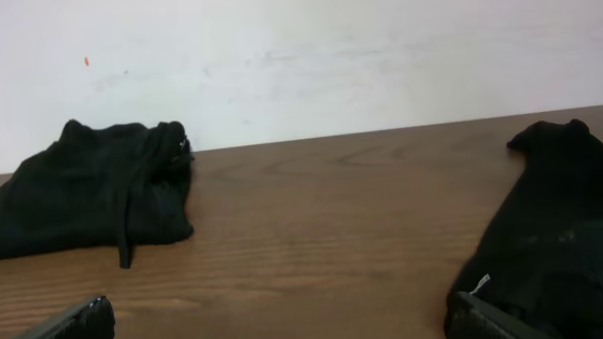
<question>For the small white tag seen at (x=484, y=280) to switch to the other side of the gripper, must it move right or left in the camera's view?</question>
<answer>left</answer>
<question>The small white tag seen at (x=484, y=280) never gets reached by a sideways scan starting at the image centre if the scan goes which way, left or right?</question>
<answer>left</answer>
